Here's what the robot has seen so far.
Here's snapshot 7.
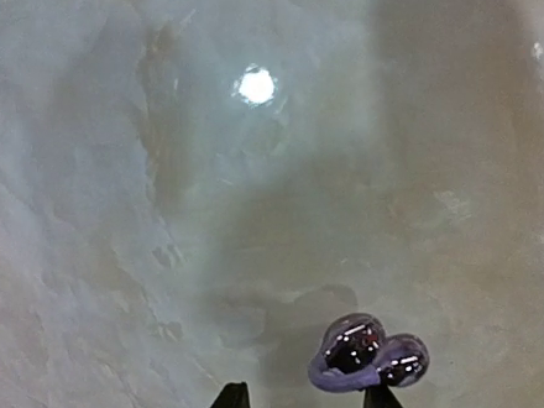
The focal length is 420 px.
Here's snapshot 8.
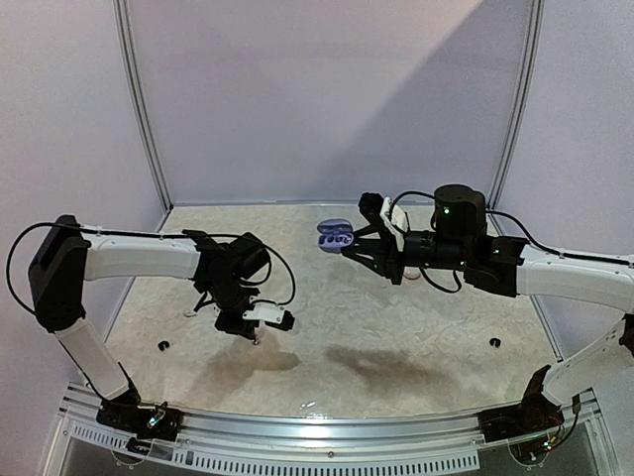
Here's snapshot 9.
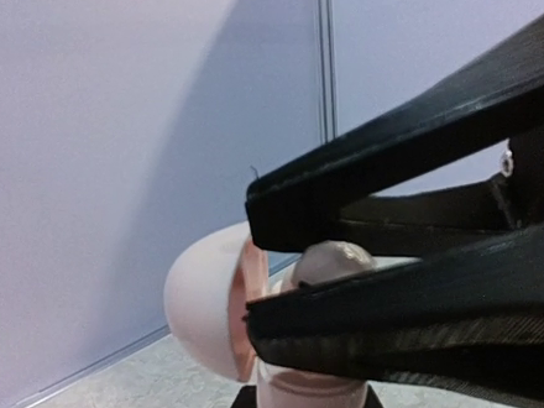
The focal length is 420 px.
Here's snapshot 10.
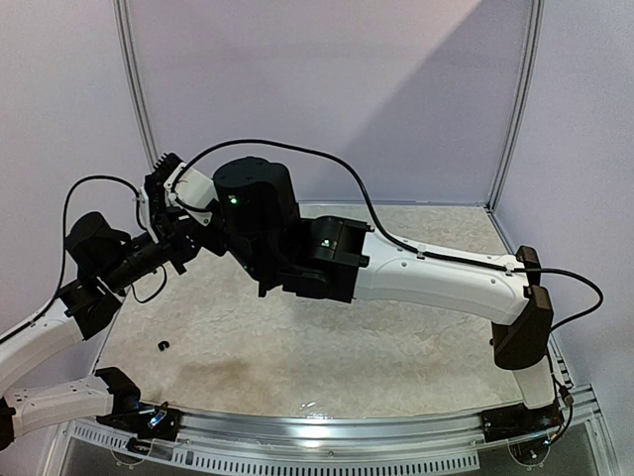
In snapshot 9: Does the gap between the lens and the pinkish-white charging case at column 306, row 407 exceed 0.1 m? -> No.
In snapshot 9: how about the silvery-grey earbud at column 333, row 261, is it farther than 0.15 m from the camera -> No.
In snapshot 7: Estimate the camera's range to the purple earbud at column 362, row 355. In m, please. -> ~0.093 m.
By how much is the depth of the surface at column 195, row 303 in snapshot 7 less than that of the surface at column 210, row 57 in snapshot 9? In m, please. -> 0.598 m.
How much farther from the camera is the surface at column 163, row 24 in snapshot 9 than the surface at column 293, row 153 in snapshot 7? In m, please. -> 0.532 m.
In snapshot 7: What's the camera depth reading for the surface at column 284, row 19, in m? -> ~0.099 m.
